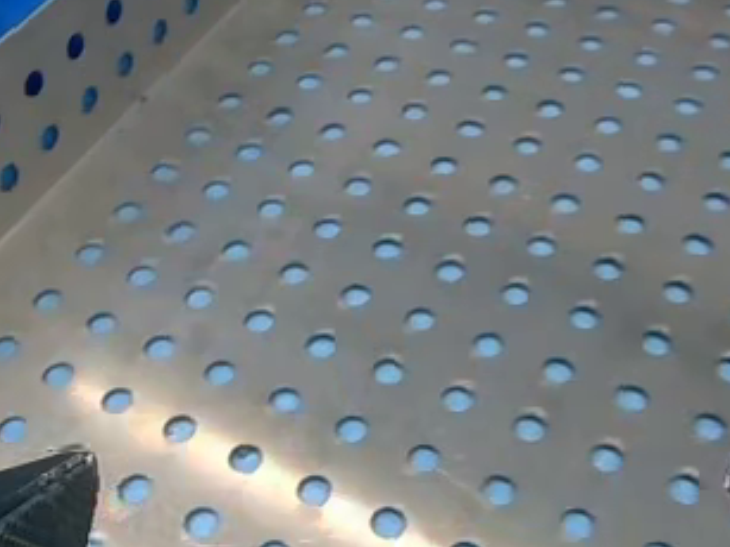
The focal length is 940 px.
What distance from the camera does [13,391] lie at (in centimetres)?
21.0

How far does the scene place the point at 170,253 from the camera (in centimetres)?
23.8

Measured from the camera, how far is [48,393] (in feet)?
0.687

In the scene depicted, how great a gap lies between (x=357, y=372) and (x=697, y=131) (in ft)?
0.401

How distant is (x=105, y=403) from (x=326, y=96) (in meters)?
0.116

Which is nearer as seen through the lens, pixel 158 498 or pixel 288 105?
pixel 158 498

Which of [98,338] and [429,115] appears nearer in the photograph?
[98,338]

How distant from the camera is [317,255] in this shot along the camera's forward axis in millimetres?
237

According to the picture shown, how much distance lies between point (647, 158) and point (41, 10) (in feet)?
0.521

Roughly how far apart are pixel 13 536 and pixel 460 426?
0.449 ft

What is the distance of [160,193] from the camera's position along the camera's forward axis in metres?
0.252

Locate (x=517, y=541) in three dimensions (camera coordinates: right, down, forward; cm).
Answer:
(3.0, 5.3, 18.5)

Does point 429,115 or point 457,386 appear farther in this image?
point 429,115

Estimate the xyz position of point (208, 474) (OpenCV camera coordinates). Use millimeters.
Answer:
(-33, 43, 195)

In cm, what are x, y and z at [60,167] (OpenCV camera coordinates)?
(-8.2, -2.8, 25.2)

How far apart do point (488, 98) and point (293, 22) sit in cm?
6.9

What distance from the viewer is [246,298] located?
0.747 ft

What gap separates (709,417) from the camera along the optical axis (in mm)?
204

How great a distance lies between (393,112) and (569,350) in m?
0.093

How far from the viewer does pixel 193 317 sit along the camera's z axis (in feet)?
0.735

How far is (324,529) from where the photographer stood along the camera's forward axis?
18.6 centimetres
